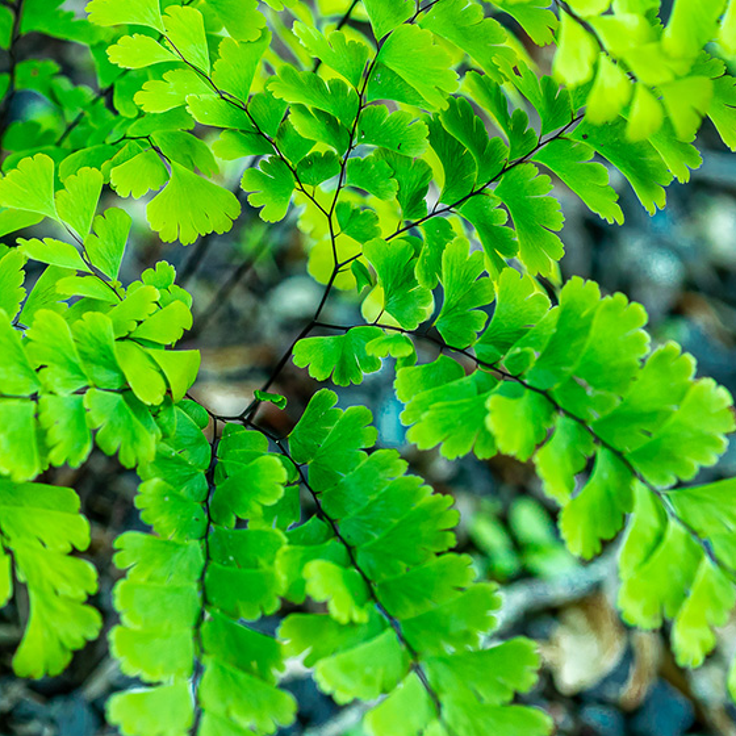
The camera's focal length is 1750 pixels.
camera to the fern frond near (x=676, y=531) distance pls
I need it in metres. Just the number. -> 0.308
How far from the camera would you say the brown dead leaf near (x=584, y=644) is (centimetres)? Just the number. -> 43.4
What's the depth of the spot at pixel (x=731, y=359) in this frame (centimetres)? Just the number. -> 49.6
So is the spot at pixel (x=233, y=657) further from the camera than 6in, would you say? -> Yep.
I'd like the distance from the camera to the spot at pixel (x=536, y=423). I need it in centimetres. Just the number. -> 31.4
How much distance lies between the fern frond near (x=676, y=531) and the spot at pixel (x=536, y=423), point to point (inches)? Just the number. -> 1.2
